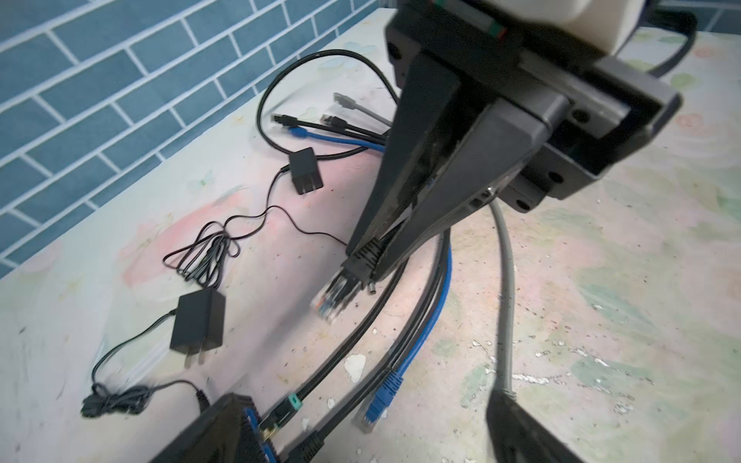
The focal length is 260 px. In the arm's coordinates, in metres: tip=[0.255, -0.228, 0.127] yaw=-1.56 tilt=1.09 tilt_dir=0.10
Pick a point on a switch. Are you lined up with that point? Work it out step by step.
Switch: at (251, 437)
Spot straight below the gripper: (383, 427)
Gap right in the image ≈ -0.090 m
Gap up in the image ≈ -0.006 m
Image right, in the arm's axes = (cos(yaw), sin(yaw)) = (cos(-1.56), sin(-1.56)) = (0.011, -1.000)
Image up, in the arm's axes = (-sin(yaw), cos(yaw)) = (1.000, 0.011)
Move = gap right × image right + gap up × image up = -0.090 × (0.011, -1.000) + (-0.006) × (1.000, 0.011) = (-0.007, 0.090) m
New position = tip + move = (0.255, -0.228) + (-0.007, 0.090) = (0.248, -0.138) m
Length of the move = √((-0.007)² + 0.090²) = 0.090 m
Lined up (within 0.02 m)? 0.090 ≥ 0.02, so no
